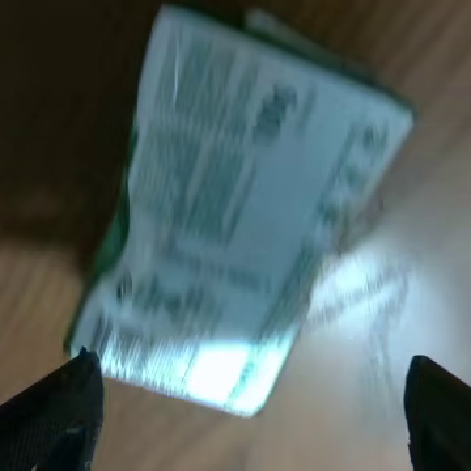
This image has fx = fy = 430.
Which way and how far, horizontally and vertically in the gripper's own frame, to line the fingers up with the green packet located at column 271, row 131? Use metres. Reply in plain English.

To line the gripper up with the green packet located at column 271, row 131 in its own frame, it should move 0.004 m to the right and 0.055 m up.

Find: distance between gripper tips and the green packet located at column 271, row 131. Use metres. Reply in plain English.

From the fingertips, the distance to the green packet located at column 271, row 131 comes to 0.056 m.

